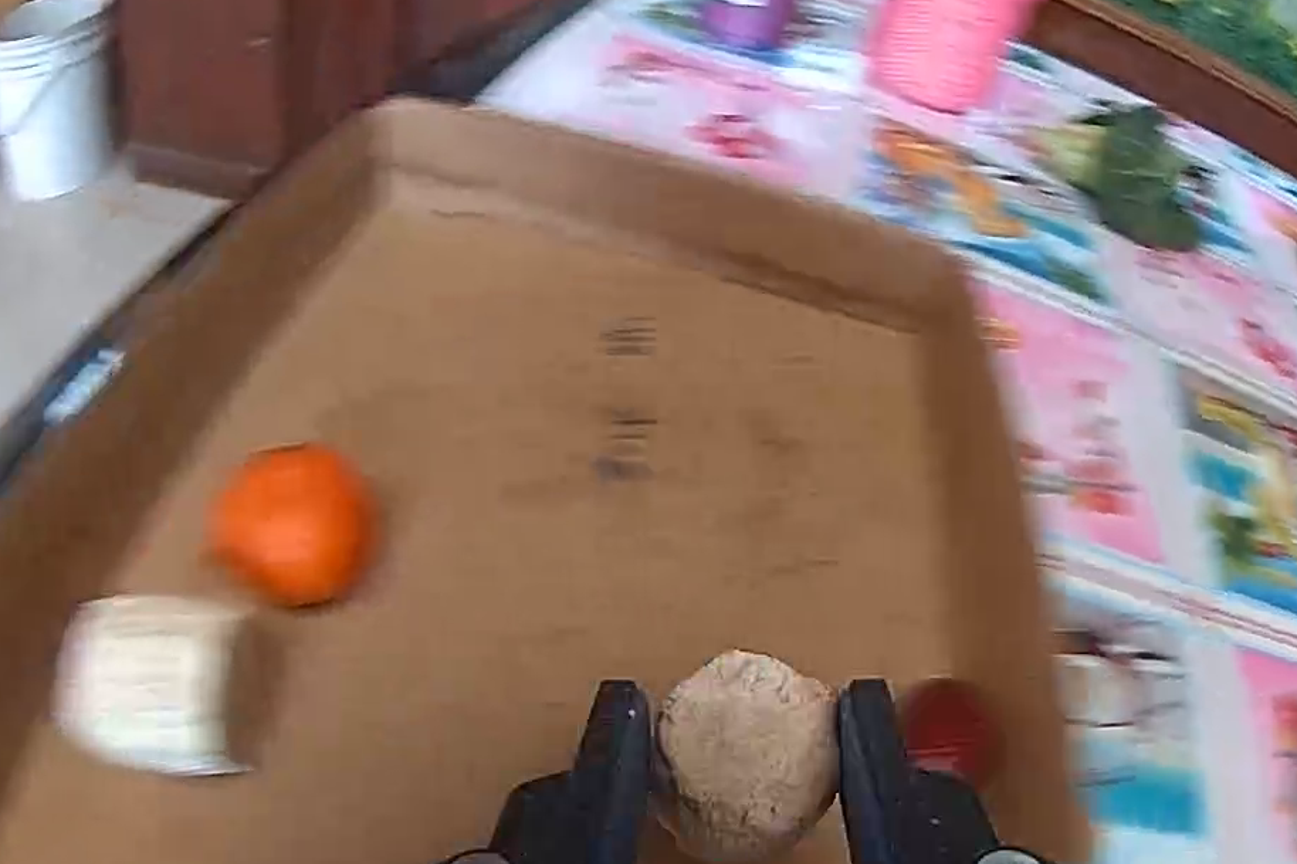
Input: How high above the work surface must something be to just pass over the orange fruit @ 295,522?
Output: 33 mm
